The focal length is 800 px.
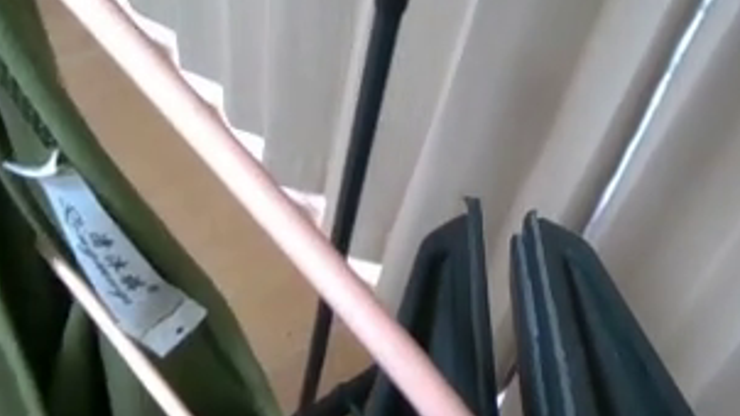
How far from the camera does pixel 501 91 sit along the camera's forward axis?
0.786 meters

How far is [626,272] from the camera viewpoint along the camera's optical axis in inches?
32.46

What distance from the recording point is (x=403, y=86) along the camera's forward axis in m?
0.962

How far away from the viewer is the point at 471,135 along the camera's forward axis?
2.796 ft

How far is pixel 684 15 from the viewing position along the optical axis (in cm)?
62.7

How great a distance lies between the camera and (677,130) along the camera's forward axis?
27.06 inches

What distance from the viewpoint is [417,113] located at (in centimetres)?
97.1

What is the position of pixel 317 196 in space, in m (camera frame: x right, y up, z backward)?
(-0.079, 0.016, -1.309)

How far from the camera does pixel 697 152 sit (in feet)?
2.253

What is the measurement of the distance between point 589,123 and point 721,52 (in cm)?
15.0

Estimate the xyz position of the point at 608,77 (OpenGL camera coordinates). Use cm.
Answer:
(21.3, 11.6, -70.0)

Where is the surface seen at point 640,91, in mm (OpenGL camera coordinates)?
(240, 102, -691)

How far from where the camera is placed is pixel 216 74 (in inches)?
51.21
